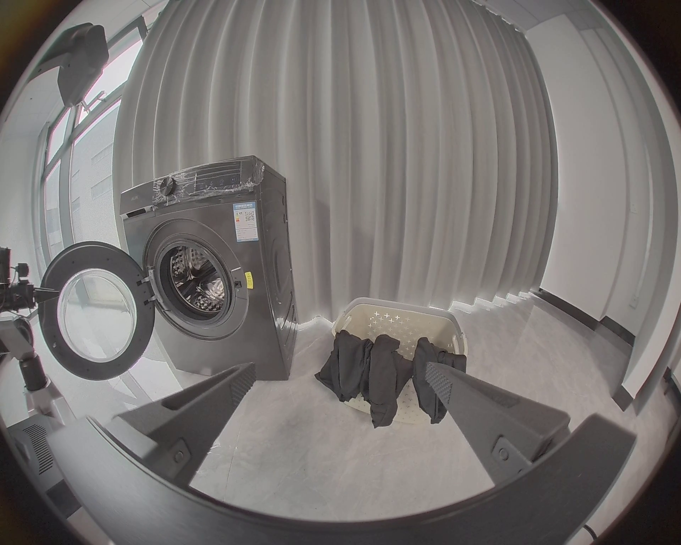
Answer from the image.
**Which of the two, the spot at pixel (320,301) or the spot at pixel (280,291), is further from the camera? Answer in a sentence.**
Out of the spot at pixel (320,301) and the spot at pixel (280,291), the one further from the camera is the spot at pixel (320,301).

**How far are the spot at pixel (330,328) and the spot at pixel (271,283) from each other? Answer in a sentence.**
The spot at pixel (330,328) and the spot at pixel (271,283) sit about 60.4 cm from each other.

**Tell me the distance between the camera and the spot at pixel (193,322). Answer in a sentence.**
Looking through the camera, the spot at pixel (193,322) is about 57.3 cm away.

**Estimate depth: the spot at pixel (271,283). Answer in a sentence.**
In camera coordinates, the spot at pixel (271,283) has a depth of 58.3 cm.

**In this picture, how far from the camera is the spot at pixel (179,344)? Answer in a sentence.**
Measured from the camera, the spot at pixel (179,344) is 59.6 cm away.

**the depth at the spot at pixel (389,233)? Answer in a sentence.**
Judging by eye, the spot at pixel (389,233) is 98.8 cm from the camera.

